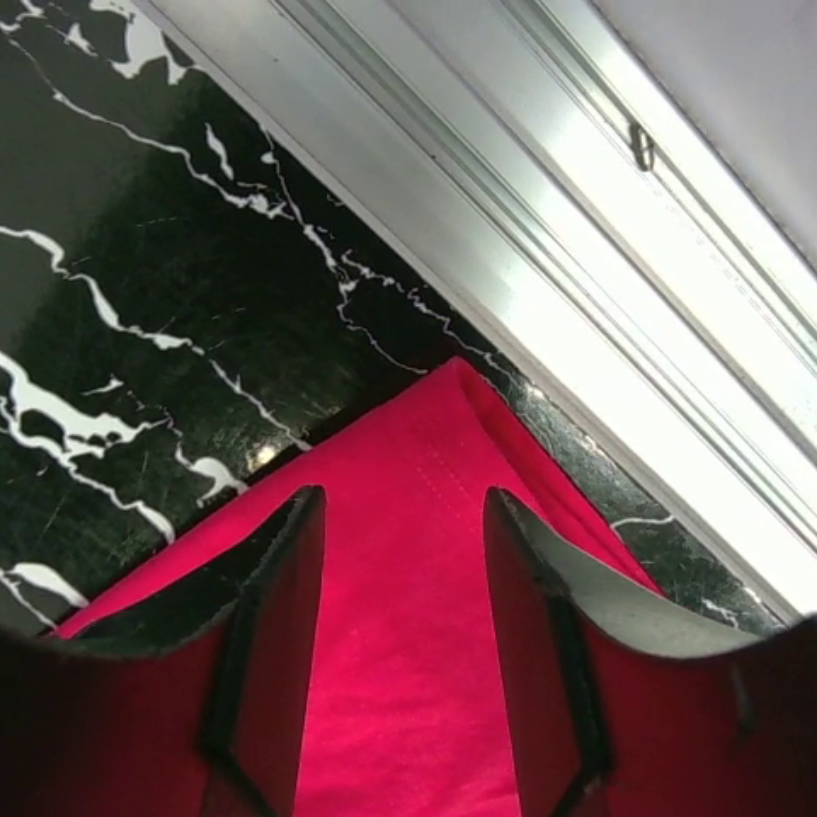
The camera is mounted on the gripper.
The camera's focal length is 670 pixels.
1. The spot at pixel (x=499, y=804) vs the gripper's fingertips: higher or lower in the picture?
lower
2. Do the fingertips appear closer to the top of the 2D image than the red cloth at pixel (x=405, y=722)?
yes
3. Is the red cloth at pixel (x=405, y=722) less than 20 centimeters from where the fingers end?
yes
